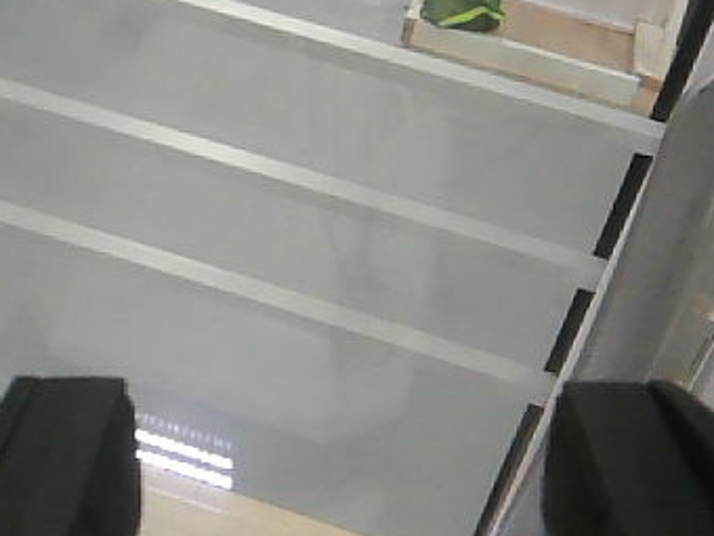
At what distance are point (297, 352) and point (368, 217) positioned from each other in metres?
0.07

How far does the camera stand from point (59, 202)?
454 millimetres

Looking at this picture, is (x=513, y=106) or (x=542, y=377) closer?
(x=513, y=106)

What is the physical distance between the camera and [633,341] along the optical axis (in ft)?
1.22

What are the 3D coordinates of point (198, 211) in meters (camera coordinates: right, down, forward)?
(-0.066, -0.024, 0.435)

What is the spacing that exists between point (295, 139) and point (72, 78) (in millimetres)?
94

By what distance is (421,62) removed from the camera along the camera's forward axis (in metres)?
0.43

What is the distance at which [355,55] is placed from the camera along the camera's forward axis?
1.423 ft

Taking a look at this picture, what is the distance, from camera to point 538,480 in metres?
0.47

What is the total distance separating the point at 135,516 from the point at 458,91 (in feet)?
1.08

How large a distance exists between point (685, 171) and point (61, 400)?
0.26 metres

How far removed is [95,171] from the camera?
437 mm

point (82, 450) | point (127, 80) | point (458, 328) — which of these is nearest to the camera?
point (82, 450)

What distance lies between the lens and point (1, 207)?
1.524 feet

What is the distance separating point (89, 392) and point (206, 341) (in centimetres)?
36.5

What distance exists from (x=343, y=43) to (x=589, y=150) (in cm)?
11.1

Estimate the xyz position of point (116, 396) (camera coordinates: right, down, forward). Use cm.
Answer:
(-2.5, 1.3, 10.9)

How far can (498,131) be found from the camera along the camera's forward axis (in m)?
0.42

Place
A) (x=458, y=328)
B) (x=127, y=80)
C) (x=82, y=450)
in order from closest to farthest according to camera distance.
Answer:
(x=82, y=450) < (x=127, y=80) < (x=458, y=328)

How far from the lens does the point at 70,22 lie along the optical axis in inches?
16.13

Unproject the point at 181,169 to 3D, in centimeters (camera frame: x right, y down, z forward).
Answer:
(-7.2, -4.1, 42.5)

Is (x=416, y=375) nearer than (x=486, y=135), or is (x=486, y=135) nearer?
(x=486, y=135)

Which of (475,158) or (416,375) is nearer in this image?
(475,158)
